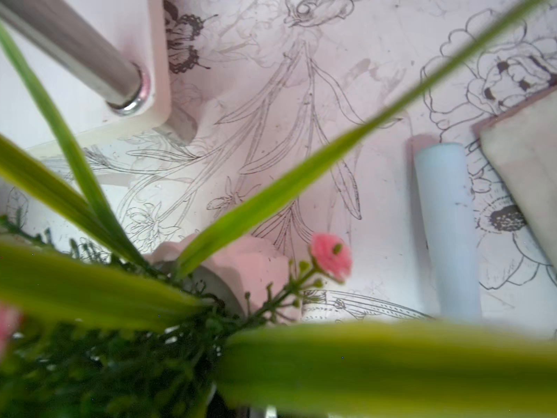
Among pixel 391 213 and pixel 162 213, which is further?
pixel 162 213

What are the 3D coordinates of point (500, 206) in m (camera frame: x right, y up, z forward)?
(0.139, 0.002, 0.158)

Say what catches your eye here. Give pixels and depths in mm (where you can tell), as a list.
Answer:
- flat beige sheet (549, 199)
- pale blue cylinder (448, 232): 138 mm

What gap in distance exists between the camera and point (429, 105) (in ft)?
0.554

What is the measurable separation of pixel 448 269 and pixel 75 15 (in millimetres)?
213

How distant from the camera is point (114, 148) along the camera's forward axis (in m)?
0.204

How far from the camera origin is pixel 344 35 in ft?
0.595

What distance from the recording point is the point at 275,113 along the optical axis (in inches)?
7.26

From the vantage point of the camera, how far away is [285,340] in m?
0.067

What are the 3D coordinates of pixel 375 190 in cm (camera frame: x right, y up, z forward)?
(6.7, 1.2, 16.9)

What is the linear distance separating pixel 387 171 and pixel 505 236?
7.7 centimetres

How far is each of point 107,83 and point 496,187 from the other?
234 mm

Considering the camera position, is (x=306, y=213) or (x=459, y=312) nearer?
(x=459, y=312)

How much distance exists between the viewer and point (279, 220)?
0.178 m

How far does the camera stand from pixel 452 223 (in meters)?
0.137

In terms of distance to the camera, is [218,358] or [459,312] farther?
[459,312]

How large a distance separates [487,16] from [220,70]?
0.194 metres

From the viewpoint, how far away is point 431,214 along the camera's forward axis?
144 millimetres
